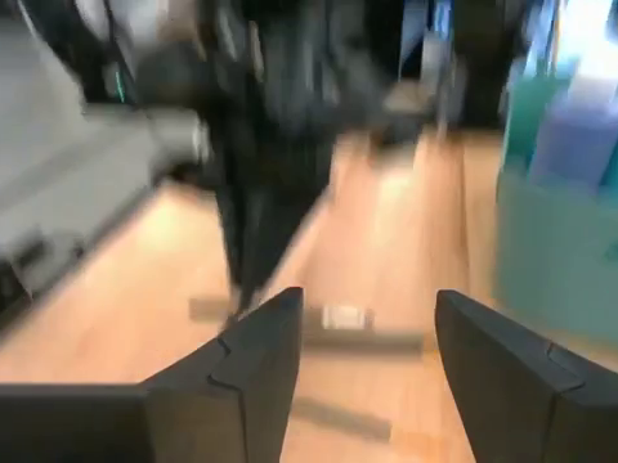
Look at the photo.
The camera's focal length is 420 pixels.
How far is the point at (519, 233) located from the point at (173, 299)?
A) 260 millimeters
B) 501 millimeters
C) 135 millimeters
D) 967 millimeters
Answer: A
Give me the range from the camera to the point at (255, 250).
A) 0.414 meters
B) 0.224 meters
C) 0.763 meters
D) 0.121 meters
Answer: B
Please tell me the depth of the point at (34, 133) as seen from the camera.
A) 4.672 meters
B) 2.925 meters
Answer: B
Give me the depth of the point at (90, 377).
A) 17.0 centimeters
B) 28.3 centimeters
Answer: B
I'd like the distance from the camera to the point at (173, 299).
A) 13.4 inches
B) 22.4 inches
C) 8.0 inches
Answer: A
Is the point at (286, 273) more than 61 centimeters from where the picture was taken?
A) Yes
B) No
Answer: B
